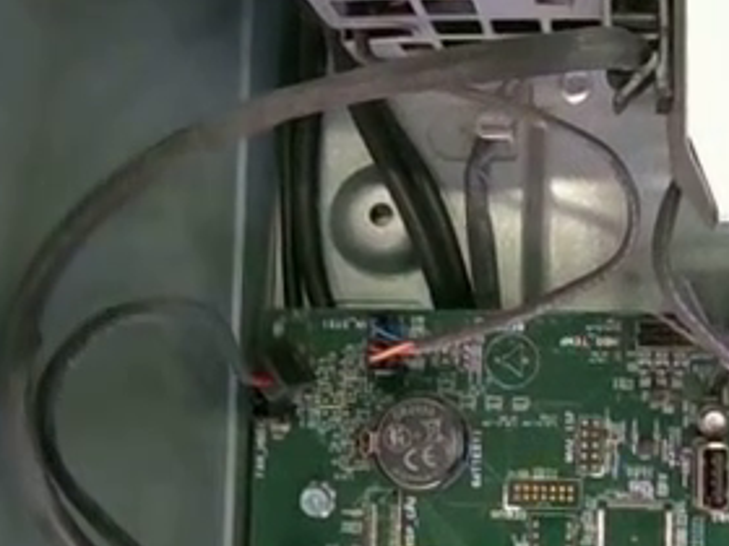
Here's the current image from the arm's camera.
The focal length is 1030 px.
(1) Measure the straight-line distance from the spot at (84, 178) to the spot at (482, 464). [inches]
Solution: around 4.2 inches
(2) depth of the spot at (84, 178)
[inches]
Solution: around 6.9 inches
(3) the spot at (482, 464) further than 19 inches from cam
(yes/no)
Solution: no
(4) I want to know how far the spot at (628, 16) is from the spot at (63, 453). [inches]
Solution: around 4.6 inches
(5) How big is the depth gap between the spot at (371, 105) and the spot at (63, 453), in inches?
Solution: around 3.5 inches
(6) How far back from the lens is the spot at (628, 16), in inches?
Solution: around 6.9 inches
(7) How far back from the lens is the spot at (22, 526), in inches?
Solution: around 6.2 inches
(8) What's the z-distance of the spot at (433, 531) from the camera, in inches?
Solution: around 9.1 inches
